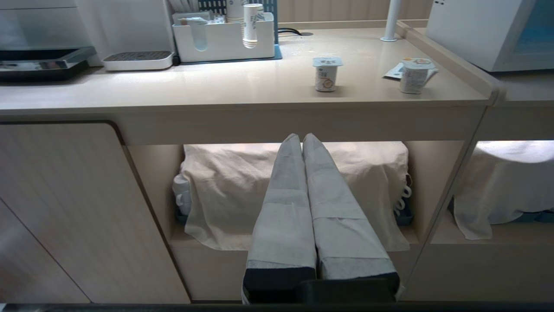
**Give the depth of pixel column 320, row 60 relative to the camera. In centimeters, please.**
62.0 centimeters

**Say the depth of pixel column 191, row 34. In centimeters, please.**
77.9 centimeters

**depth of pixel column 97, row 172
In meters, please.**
0.707 meters

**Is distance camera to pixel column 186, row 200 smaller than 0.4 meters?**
no

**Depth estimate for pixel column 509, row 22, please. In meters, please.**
0.598 meters

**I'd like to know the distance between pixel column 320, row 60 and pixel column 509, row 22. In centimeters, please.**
40.8 centimeters

